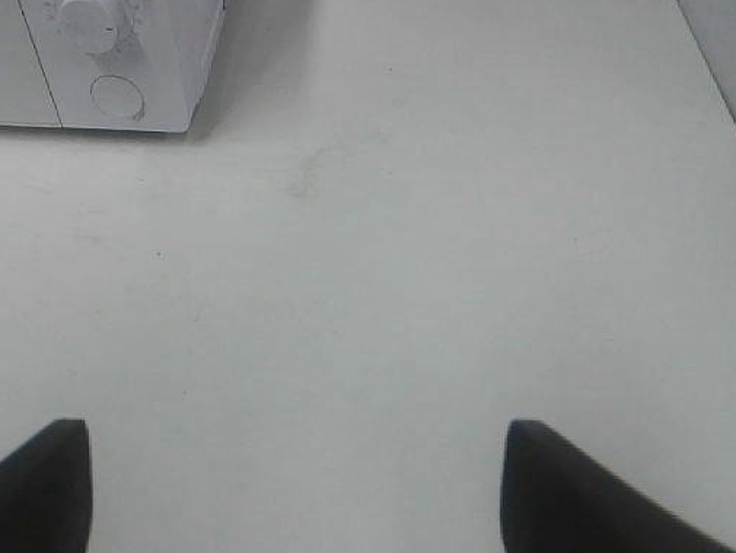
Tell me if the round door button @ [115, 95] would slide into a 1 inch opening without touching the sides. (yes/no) no
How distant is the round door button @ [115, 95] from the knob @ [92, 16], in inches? 3 inches
